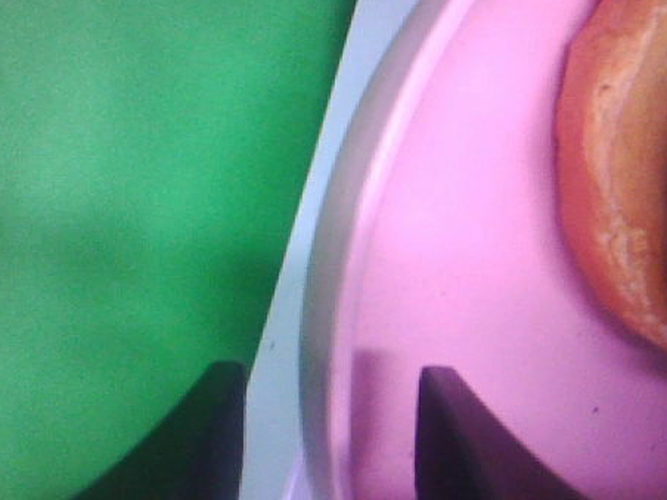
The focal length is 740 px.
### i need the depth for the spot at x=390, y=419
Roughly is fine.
About 6 in.

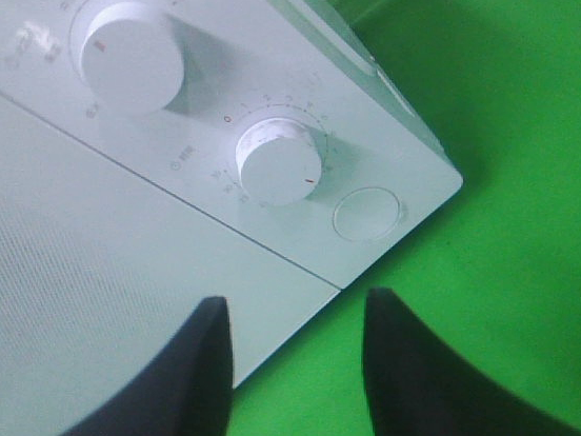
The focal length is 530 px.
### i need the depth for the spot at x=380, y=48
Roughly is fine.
About 18 in.

